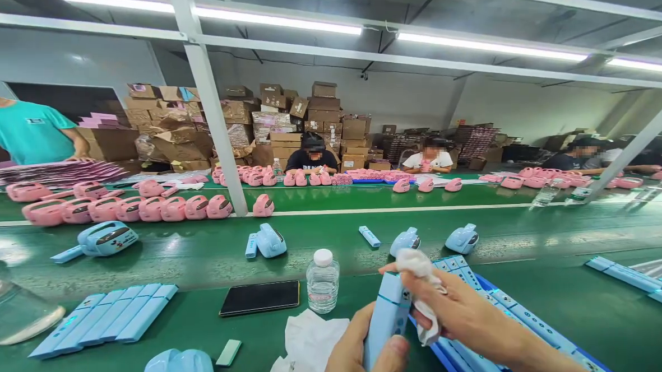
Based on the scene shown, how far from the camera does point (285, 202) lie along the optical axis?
1.408 meters

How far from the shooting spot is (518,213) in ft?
3.707

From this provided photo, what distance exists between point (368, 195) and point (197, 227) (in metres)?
1.130

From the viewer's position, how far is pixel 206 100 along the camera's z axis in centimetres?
55.2

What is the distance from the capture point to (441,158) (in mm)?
1793

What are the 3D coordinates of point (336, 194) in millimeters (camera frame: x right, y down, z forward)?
(41, 92, 1369)

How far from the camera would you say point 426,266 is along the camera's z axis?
18.4 cm

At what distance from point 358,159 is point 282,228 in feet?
10.197

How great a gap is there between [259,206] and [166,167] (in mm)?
3873

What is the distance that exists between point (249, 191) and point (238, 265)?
0.890 metres

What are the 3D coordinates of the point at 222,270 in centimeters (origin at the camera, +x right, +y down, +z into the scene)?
(-32.0, 32.9, 50.0)

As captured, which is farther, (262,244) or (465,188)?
(465,188)

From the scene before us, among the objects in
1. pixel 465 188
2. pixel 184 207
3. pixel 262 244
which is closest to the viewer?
pixel 262 244

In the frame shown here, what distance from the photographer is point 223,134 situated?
0.615m

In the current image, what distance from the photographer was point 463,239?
21.94 inches

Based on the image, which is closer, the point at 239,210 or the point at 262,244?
the point at 262,244

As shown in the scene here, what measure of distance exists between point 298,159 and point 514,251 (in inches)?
59.69

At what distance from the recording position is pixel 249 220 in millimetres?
817

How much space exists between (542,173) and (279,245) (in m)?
2.736

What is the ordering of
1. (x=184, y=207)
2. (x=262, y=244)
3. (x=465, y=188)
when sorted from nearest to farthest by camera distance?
(x=262, y=244)
(x=184, y=207)
(x=465, y=188)

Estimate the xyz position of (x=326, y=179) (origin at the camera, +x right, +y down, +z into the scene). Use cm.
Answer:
(-3.0, -6.0, 125.3)

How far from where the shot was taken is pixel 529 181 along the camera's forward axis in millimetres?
1516
